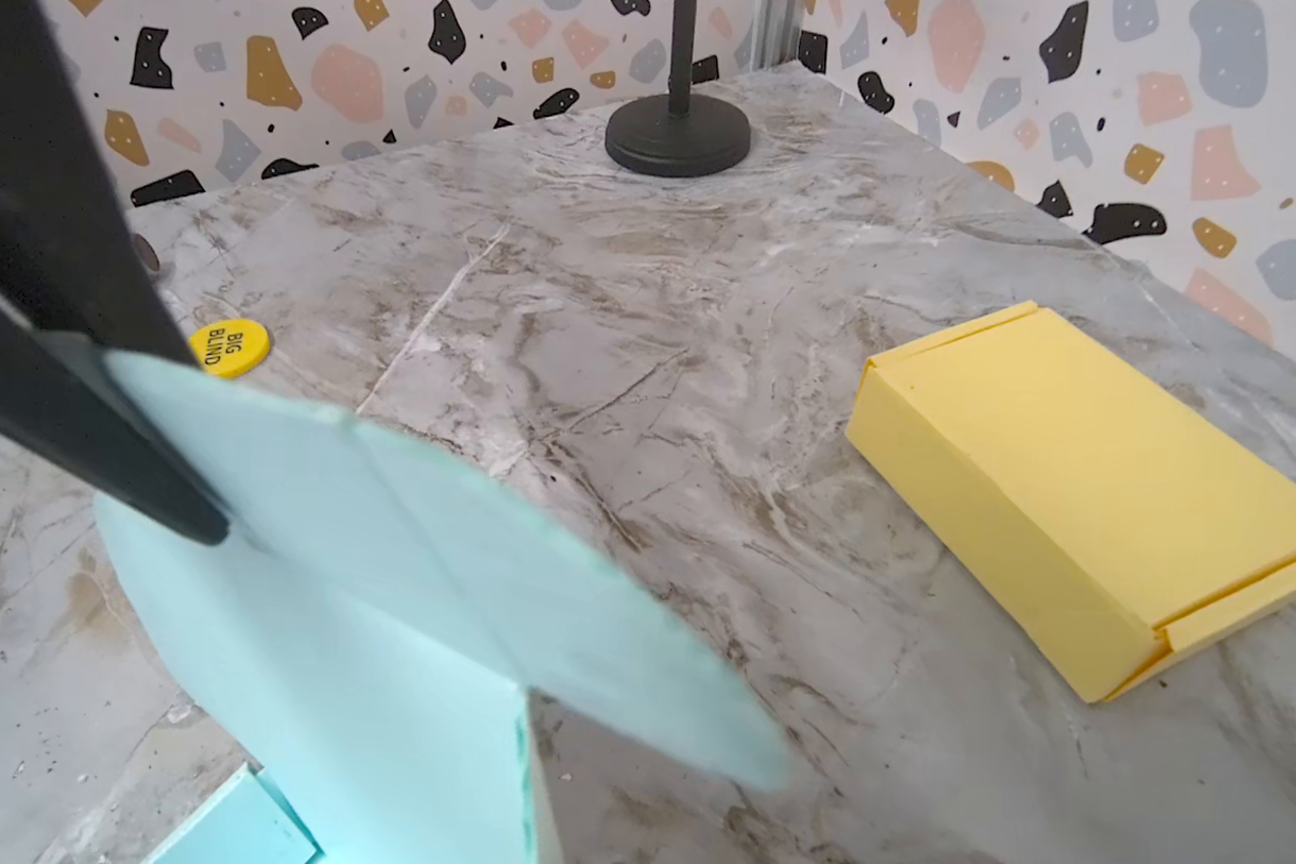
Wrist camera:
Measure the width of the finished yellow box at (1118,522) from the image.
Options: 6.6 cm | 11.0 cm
11.0 cm
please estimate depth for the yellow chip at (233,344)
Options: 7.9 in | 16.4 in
16.4 in
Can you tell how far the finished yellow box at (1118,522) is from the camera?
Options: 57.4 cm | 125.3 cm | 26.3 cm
26.3 cm
